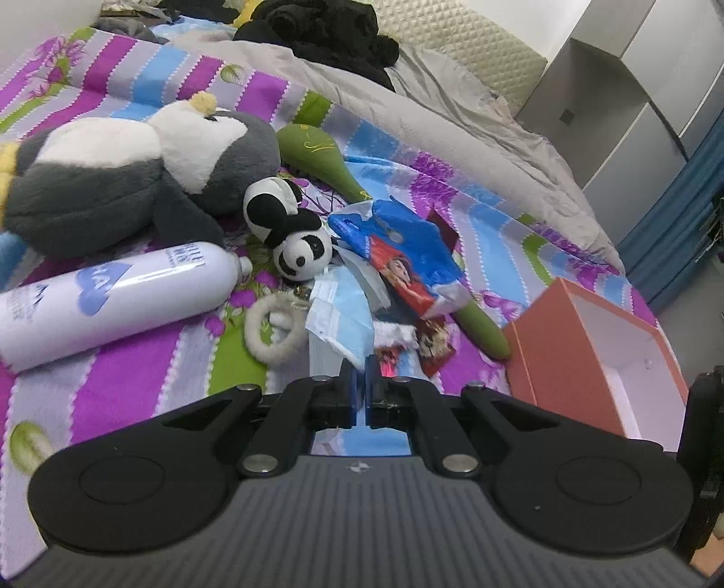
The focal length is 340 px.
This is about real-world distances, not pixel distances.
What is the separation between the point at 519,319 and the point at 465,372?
102mm

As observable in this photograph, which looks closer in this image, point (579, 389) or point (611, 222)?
point (579, 389)

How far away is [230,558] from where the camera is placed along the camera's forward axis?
34mm

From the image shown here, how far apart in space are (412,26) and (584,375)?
1780 mm

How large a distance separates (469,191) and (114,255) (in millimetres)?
563

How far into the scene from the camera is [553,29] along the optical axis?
1.33 m

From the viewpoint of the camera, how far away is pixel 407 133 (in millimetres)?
552

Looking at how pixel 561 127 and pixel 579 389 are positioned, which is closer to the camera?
pixel 579 389

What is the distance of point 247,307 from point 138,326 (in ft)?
0.34

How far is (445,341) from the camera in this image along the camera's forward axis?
0.33 meters

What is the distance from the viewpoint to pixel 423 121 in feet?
1.91

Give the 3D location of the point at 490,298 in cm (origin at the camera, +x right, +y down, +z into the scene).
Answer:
(17.7, 2.0, 44.1)

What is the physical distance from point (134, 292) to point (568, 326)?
0.39m

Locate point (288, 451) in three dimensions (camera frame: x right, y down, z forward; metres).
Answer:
(-0.015, 0.035, 0.063)

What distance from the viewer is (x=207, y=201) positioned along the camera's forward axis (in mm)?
282

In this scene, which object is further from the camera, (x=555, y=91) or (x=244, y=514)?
(x=555, y=91)

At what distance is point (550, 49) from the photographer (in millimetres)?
1436

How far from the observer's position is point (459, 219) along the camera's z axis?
55.4 centimetres

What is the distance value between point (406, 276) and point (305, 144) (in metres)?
0.26

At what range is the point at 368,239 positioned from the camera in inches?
13.05

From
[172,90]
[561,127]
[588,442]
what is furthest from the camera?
[561,127]

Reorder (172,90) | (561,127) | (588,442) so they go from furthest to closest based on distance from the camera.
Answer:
(561,127) → (172,90) → (588,442)

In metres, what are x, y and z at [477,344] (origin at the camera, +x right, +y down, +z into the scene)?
(0.137, 0.072, 0.380)
